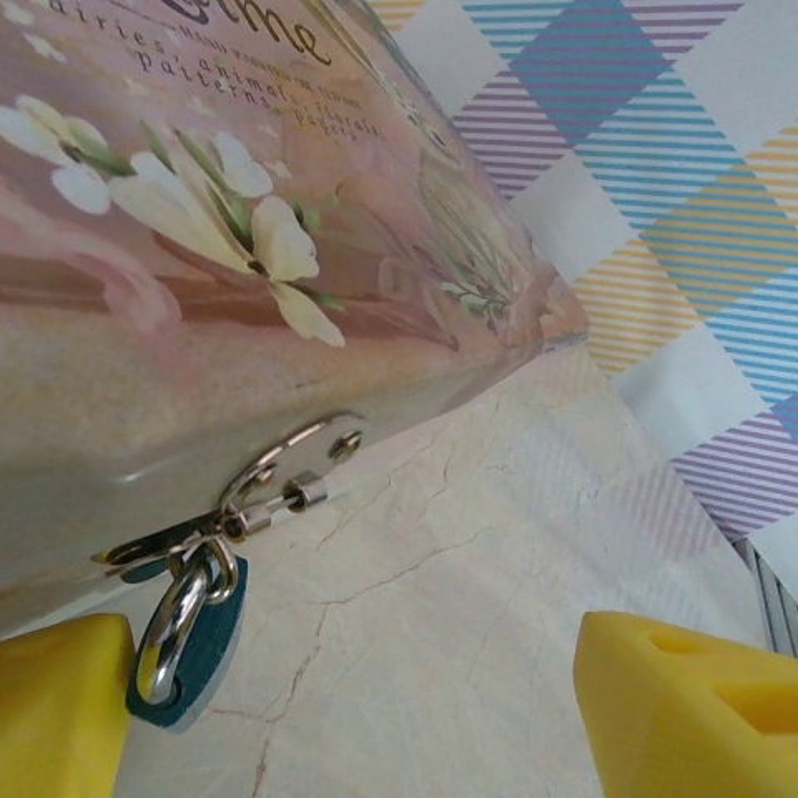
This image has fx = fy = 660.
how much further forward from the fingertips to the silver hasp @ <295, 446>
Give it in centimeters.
0.8cm
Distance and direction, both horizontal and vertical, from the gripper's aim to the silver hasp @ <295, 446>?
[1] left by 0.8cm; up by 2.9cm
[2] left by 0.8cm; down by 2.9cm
[1] left by 0.8cm; up by 2.9cm
